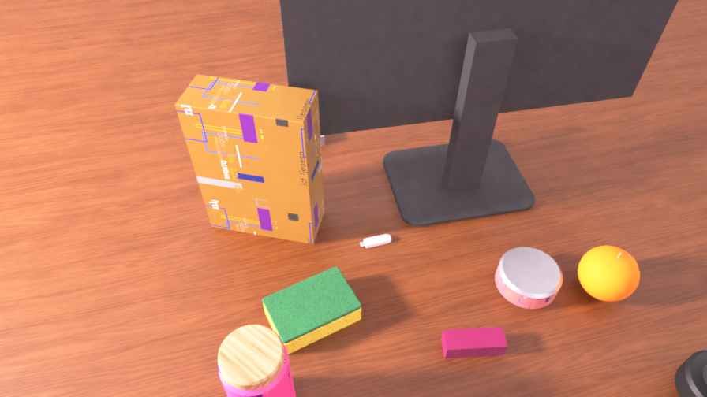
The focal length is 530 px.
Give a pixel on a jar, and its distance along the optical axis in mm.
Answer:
(255, 364), 510 mm

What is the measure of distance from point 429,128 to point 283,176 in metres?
0.377

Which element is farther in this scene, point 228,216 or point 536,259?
point 228,216

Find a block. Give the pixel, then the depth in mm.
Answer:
[473, 343], 653 mm

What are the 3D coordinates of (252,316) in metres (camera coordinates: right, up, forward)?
(-0.135, -0.158, 0.704)

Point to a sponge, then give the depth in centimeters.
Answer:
(312, 309), 67.1 centimeters

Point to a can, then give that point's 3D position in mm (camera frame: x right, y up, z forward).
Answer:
(528, 277), at (235, -106, 707)

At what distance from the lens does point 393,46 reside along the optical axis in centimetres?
65.9

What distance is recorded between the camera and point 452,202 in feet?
2.729

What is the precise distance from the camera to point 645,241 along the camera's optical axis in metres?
0.794

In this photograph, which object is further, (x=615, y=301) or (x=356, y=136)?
(x=356, y=136)

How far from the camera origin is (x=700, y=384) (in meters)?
0.608

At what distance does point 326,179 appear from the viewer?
2.886 ft

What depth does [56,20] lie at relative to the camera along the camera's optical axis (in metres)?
1.227

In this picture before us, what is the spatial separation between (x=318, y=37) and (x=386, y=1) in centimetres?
9.0

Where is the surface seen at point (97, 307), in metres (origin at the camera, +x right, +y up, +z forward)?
(-0.346, -0.148, 0.712)

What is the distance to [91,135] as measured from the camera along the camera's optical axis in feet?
3.125

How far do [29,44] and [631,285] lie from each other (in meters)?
1.257

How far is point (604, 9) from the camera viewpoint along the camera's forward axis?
681 millimetres

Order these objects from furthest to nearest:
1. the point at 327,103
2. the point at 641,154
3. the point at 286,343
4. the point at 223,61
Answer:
the point at 223,61, the point at 641,154, the point at 327,103, the point at 286,343

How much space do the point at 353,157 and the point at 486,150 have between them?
0.236 meters
